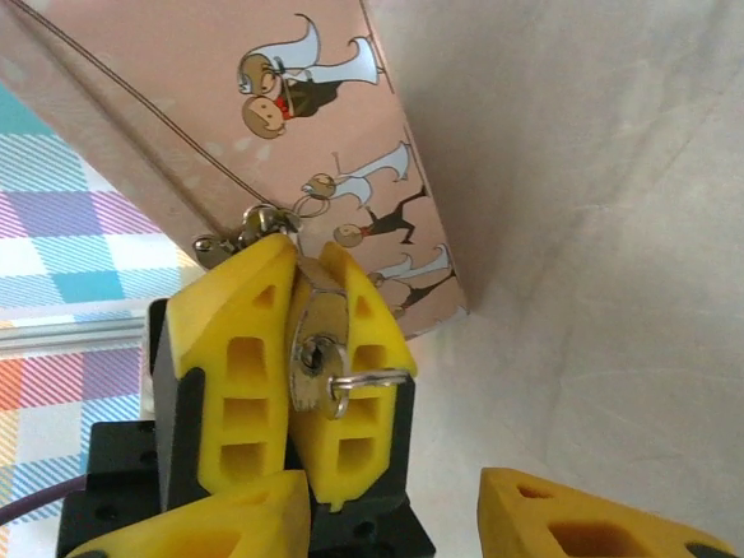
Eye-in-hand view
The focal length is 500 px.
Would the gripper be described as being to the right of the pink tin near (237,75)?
yes

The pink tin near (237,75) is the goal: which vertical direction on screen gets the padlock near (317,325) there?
up

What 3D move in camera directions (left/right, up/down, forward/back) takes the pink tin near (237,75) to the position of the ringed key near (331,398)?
right by 0.026 metres, then down by 0.080 metres, then back by 0.016 metres

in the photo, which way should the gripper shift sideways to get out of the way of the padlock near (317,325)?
right

